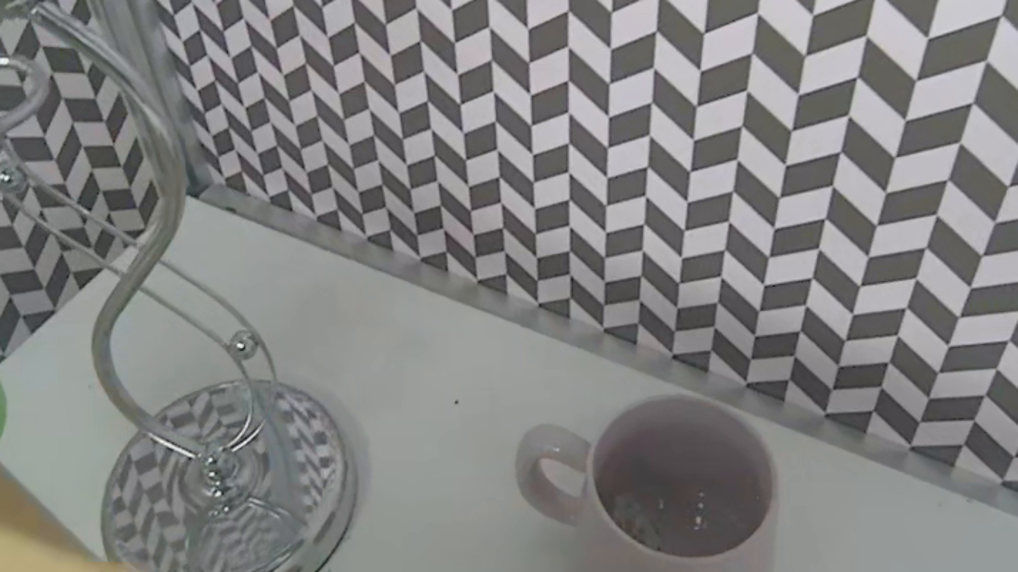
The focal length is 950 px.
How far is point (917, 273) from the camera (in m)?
0.48
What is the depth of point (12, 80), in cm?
67.0
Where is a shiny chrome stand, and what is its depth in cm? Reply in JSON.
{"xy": [228, 507], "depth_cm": 55.5}
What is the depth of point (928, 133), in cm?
43.9
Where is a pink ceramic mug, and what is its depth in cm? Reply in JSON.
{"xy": [675, 507], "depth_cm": 50.6}
